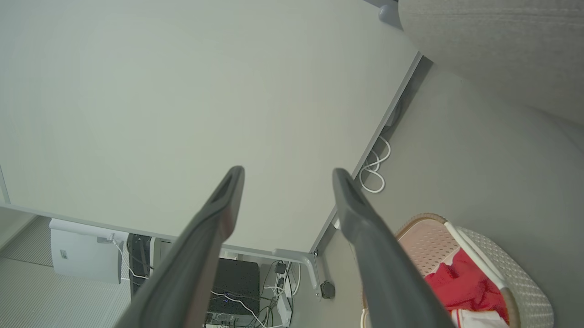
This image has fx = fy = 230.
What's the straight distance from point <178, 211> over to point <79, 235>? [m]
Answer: About 0.563 m.
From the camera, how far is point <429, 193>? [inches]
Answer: About 23.2 in.
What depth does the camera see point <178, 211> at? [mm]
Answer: About 826 mm.
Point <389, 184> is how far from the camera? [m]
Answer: About 0.741 m.
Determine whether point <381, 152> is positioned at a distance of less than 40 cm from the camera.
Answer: No.
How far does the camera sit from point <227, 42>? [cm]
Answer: About 57.4 cm.
